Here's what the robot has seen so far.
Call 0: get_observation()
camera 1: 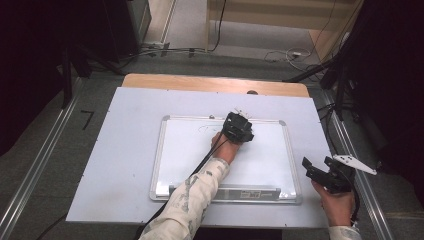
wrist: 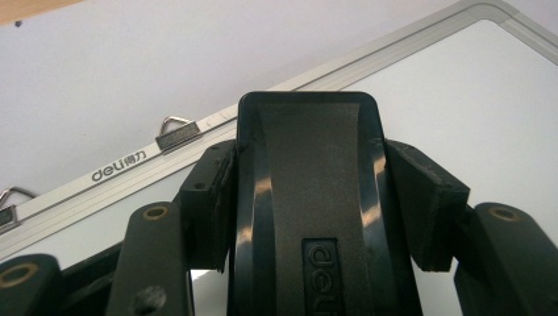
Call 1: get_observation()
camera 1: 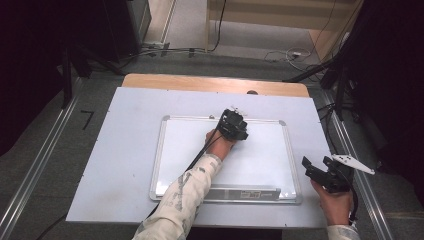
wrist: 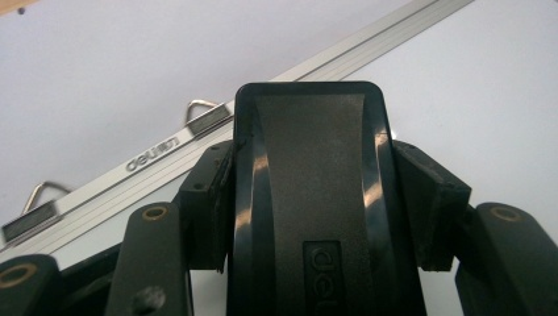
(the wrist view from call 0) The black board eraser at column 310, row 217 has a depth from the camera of 7.1cm.
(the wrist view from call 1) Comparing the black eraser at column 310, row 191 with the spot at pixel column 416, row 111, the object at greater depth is the spot at pixel column 416, row 111.
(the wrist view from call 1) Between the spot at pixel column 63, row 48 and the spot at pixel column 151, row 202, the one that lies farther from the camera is the spot at pixel column 63, row 48.
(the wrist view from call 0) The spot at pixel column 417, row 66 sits 14.9cm from the camera.
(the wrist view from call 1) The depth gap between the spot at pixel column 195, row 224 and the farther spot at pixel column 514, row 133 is 5.6cm.
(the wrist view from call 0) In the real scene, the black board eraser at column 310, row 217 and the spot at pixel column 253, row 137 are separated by 2.8cm, point to point.
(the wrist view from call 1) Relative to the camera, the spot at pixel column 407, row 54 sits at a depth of 13.7cm.
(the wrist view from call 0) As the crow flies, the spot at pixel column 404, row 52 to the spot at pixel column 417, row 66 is 1.1cm.
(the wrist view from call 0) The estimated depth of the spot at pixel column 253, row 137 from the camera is 8.2cm.
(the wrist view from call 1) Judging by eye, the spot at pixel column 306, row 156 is 7.8cm from the camera.
